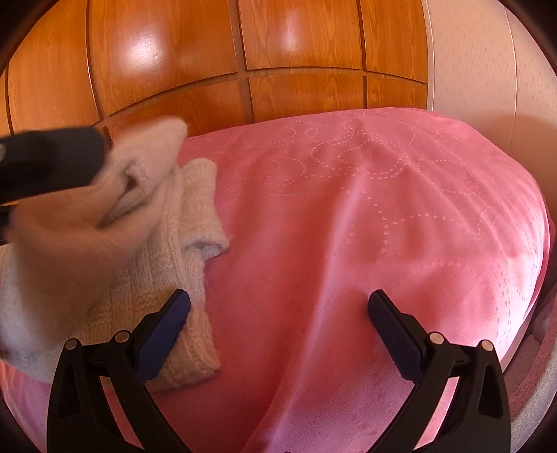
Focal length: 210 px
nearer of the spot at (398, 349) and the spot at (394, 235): The spot at (398, 349)
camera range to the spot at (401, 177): 8 inches
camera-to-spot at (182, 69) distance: 14 inches
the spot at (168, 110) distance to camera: 16 inches
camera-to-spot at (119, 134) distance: 15 inches
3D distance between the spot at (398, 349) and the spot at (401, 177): 7 inches
